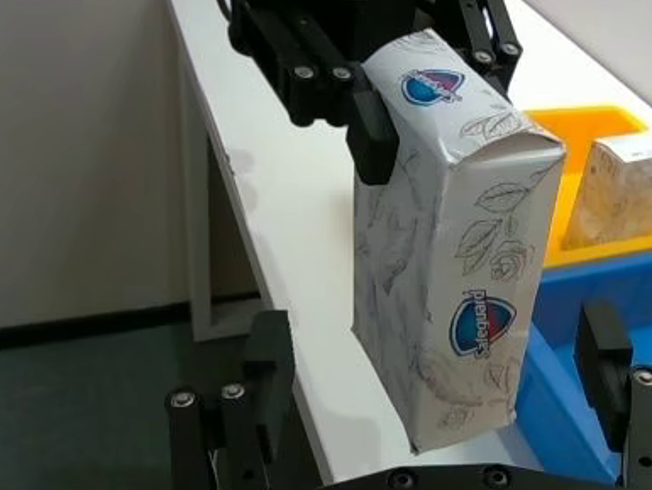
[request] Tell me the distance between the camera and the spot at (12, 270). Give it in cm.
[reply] The depth is 119.8cm.
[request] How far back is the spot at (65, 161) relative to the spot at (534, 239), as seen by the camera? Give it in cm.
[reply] 91.0cm more distance.
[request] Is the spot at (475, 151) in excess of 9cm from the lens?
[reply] yes
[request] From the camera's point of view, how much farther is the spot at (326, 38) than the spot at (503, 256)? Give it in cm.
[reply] 2.7cm more distance.
